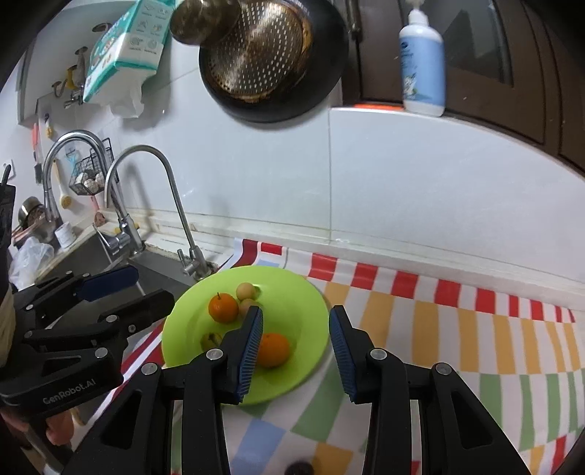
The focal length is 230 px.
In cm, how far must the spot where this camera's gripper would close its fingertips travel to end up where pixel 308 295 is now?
17.3

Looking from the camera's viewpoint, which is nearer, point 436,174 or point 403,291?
point 436,174

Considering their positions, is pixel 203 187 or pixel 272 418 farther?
pixel 203 187

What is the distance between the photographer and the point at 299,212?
35.8 cm

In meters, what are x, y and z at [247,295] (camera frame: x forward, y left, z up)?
(0.304, 0.068, -0.060)

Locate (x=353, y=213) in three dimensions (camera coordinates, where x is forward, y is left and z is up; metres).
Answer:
(0.322, -0.085, 0.055)

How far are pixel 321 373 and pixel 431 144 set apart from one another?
30.2cm

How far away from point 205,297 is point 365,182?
283mm

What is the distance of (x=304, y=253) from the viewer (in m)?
0.37

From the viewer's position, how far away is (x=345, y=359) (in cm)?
8.4

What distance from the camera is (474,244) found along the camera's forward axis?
261mm

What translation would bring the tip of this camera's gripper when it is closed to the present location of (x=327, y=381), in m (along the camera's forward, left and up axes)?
(0.083, -0.033, -0.104)

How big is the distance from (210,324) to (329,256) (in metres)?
0.21

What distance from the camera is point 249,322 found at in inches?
3.99

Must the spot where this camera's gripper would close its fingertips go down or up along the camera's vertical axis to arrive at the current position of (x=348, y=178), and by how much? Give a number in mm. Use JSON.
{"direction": "up", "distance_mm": 137}

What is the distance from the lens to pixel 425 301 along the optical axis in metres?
0.29

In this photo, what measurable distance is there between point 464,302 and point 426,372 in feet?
0.97

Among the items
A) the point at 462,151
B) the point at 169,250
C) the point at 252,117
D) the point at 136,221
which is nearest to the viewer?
the point at 462,151

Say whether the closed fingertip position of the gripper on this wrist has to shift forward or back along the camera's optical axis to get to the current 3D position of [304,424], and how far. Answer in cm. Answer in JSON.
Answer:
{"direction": "forward", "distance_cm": 4.5}

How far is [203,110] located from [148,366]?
39.1 centimetres

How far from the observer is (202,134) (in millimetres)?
339

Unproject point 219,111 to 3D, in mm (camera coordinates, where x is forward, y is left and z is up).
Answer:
(301, 124, 229)

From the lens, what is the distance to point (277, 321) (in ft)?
0.92

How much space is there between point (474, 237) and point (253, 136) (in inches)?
14.45

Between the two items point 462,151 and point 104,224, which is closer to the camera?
point 462,151

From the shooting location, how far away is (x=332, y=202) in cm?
32.7

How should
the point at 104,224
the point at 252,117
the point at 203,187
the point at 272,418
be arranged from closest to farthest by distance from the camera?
the point at 272,418 < the point at 252,117 < the point at 203,187 < the point at 104,224
